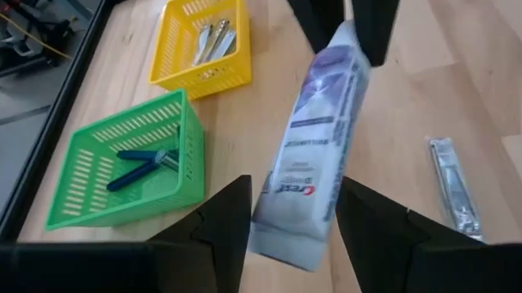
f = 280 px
Estimate the small silvery tube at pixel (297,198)'s position minus the fingertip point, component-wise along the camera axes x right, y down, z forward, in inches.
(-0.1, -0.1, -1.0)
